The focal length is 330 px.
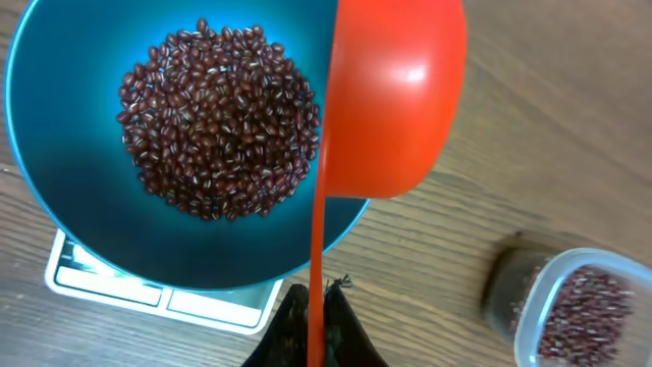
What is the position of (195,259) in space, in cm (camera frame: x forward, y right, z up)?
(17.6, -6.8, -4.1)

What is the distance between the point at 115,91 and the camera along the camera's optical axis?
18.6cm

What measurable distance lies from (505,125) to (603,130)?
119 mm

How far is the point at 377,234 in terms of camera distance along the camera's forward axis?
28.5 cm

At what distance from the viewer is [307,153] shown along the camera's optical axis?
21.9cm

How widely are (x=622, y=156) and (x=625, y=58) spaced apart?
99mm

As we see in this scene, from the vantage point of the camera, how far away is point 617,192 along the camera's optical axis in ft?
1.134

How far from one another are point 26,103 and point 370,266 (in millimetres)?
246

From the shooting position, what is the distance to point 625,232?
35.3cm

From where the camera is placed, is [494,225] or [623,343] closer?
[494,225]

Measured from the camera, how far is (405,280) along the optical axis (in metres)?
0.296

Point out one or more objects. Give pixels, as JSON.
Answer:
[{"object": "red scoop", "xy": [396, 92]}]

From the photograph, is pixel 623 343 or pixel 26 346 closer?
pixel 26 346

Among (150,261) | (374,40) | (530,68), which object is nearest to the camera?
(374,40)

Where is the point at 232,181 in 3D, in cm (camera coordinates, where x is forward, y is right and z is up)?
(20.5, -5.6, 0.0)

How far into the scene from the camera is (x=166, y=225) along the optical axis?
186 millimetres

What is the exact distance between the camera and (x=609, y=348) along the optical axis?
0.304m

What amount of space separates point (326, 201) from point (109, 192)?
0.115 metres
